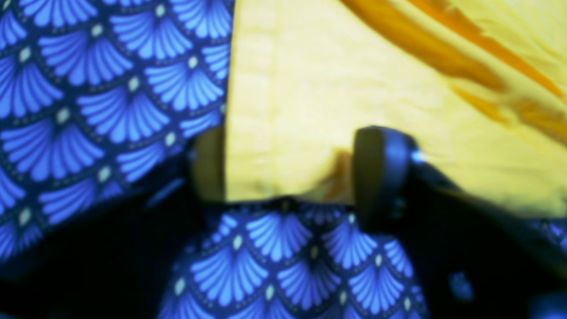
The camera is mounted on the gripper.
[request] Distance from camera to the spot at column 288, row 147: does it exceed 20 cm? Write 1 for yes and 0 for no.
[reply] 0
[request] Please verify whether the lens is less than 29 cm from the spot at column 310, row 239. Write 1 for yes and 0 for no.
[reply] 1
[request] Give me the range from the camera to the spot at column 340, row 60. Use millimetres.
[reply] Around 135 mm.
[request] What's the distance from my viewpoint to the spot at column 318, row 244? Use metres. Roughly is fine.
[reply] It's 0.13 m away.
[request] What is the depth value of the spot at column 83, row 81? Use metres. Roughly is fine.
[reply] 0.11 m.
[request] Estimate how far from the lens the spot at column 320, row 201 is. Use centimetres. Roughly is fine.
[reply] Depth: 13 cm.
